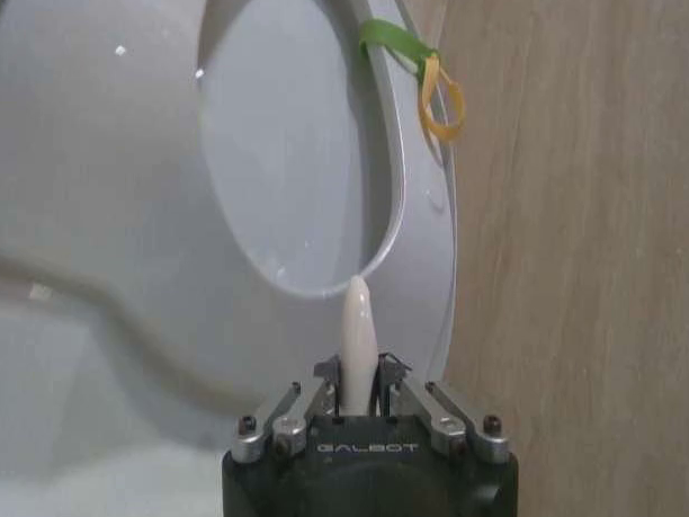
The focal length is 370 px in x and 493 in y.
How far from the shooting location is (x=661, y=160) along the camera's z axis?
54.9 centimetres

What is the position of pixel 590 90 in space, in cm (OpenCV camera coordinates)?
(44.7, -22.9, 66.0)

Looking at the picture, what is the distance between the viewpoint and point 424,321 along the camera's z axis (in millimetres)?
375

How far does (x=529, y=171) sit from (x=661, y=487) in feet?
1.393

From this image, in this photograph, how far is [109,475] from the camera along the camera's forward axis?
232mm

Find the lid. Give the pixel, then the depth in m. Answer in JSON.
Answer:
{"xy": [414, 243], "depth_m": 0.364}

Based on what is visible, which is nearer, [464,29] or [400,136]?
[400,136]

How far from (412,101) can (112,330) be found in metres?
0.329

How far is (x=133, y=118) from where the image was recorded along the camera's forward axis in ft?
0.690

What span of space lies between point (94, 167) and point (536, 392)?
627 mm

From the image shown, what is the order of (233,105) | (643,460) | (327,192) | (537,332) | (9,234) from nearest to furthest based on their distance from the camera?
(9,234) → (233,105) → (327,192) → (643,460) → (537,332)

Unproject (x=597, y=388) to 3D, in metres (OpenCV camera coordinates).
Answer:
(0.370, 0.142, 0.532)

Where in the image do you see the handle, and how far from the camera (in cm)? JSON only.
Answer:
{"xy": [357, 323], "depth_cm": 19.4}

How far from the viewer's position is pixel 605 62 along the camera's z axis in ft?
2.148

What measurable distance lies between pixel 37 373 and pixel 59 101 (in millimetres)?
115

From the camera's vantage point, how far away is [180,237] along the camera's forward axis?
0.759ft

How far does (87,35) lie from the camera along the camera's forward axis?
19.7cm

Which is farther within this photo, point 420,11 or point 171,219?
point 420,11

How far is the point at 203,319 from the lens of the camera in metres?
0.249
